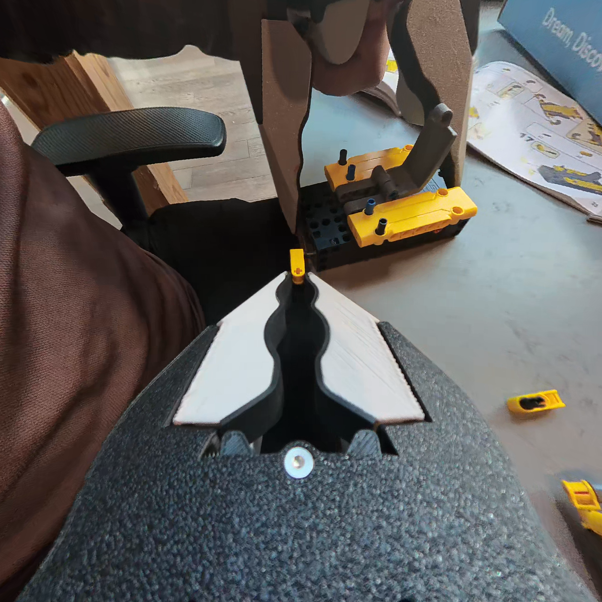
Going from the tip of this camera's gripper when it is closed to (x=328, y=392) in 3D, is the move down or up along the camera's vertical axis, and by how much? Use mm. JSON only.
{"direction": "down", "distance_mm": 40}

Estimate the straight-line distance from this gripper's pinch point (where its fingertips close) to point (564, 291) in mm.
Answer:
164

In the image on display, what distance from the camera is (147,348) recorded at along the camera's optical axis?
0.19 m

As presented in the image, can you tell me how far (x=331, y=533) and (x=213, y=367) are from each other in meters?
0.05

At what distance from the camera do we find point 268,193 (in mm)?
1194

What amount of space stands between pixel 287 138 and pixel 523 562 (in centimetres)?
16.9

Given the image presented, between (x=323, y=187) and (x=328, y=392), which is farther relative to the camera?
(x=323, y=187)

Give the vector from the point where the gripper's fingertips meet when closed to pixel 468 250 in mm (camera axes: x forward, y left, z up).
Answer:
(21, -116, 21)

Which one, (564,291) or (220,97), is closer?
(564,291)

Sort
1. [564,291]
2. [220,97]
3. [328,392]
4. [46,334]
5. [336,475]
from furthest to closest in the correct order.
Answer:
[220,97]
[564,291]
[46,334]
[328,392]
[336,475]

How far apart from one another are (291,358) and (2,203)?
17.6 centimetres

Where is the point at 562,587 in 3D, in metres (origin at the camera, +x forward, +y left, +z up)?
(0.040, -0.042, -0.046)

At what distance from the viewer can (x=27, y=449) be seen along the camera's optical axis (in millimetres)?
119

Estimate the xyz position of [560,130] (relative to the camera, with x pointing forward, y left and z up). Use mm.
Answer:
(222, -228, 150)

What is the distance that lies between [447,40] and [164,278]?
258 millimetres

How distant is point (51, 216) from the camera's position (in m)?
0.16

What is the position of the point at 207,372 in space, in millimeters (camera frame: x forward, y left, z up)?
(76, 28, -21)

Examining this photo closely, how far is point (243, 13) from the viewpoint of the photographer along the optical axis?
11.7 cm

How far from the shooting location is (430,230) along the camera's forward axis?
0.15 meters

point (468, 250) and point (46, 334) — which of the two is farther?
point (468, 250)

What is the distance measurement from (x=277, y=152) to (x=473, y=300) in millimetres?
147

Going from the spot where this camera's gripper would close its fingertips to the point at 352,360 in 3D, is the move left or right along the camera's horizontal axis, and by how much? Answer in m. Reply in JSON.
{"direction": "right", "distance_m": 0.017}

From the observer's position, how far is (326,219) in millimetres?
162

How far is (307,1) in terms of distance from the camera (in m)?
0.12

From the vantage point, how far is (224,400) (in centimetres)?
6.8

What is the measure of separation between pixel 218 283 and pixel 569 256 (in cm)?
30.1

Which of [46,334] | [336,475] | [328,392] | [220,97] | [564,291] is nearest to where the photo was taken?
[336,475]
